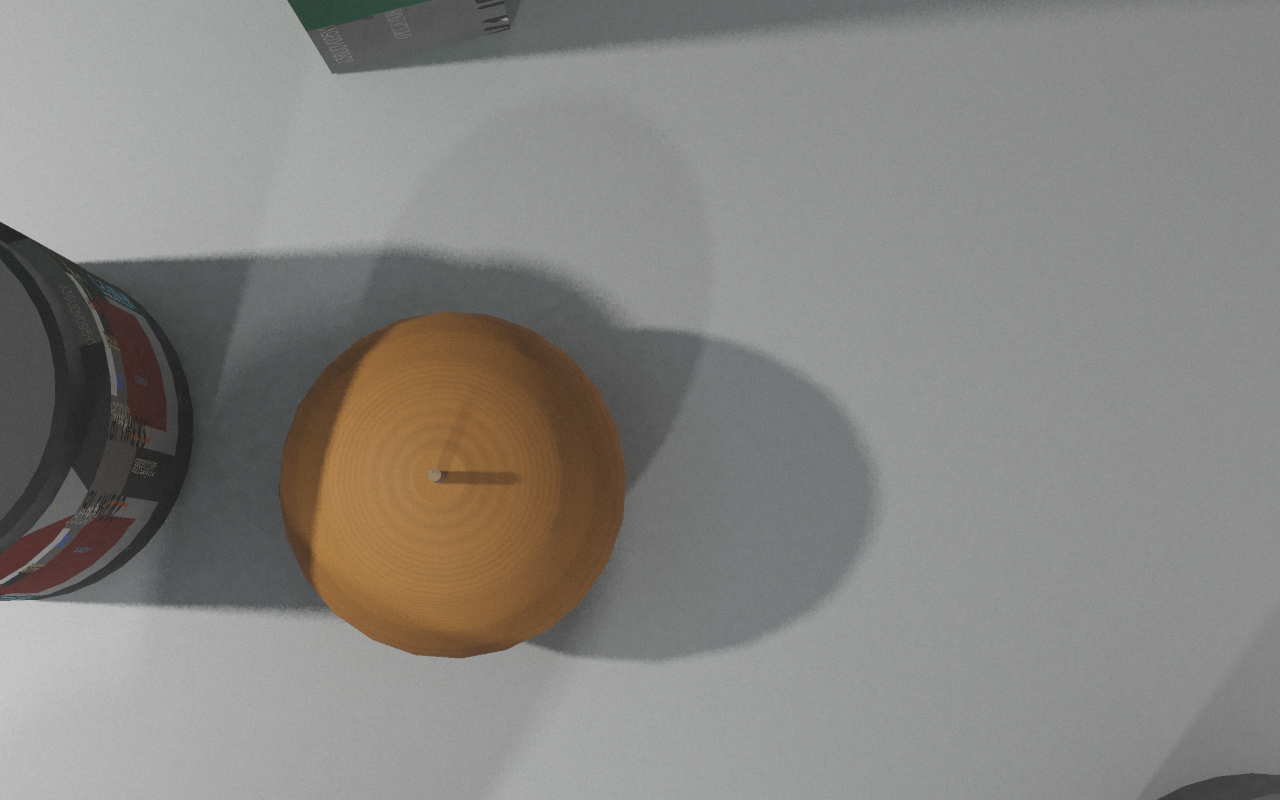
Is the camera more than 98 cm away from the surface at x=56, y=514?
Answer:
Nope
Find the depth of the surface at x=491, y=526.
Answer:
41.4 cm
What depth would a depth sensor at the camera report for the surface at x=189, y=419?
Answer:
47.1 cm
